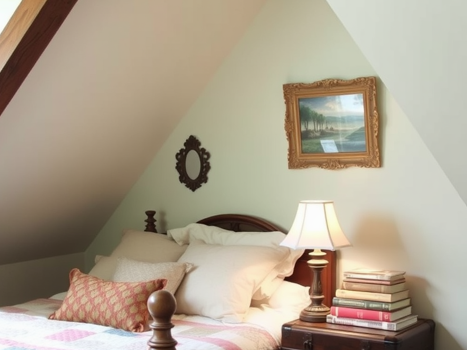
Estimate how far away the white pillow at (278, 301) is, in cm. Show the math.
Endpoints: (253, 300), (301, 312)
Real size ≈ 25.7 cm
Size in pixels = √((301 − 253)² + (312 − 300)²) = 49 px
Focal length ≈ 760 px
Distance = focal length × real size ÷ size in pixels = 760 × 25.7 ÷ 49 = 398.6 cm
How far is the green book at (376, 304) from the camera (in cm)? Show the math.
Endpoints: (332, 303), (410, 305)
Real size ≈ 37.3 cm
Size in pixels = √((410 − 332)² + (305 − 303)²) = 78 px
Distance = focal length × real size ÷ size in pixels = 760 × 37.3 ÷ 78 = 363.4 cm
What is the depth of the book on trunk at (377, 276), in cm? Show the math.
Endpoints: (342, 274), (404, 278)
Real size ≈ 30.2 cm
Size in pixels = √((404 − 342)² + (278 − 274)²) = 62 px
Distance = focal length × real size ÷ size in pixels = 760 × 30.2 ÷ 62 = 370.2 cm
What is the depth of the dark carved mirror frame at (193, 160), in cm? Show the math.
Endpoints: (193, 135), (193, 191)
Real size ≈ 34.7 cm
Size in pixels = 191 − 135 = 56 px
Distance = focal length × real size ÷ size in pixels = 760 × 34.7 ÷ 56 = 470.9 cm
